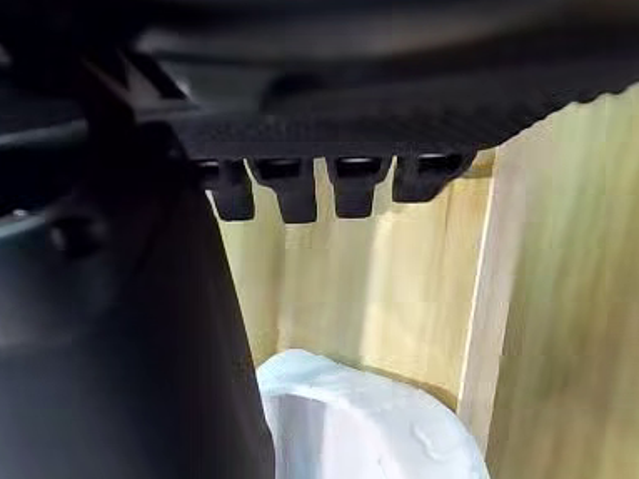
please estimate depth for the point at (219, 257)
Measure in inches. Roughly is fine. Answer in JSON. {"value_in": 3}
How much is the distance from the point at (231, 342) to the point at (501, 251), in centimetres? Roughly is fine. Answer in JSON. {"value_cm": 13}
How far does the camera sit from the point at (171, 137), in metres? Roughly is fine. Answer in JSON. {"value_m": 0.06}
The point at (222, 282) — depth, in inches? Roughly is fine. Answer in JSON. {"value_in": 3}
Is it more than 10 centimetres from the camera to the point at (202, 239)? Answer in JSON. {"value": false}
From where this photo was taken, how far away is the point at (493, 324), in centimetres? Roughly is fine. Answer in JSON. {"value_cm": 18}
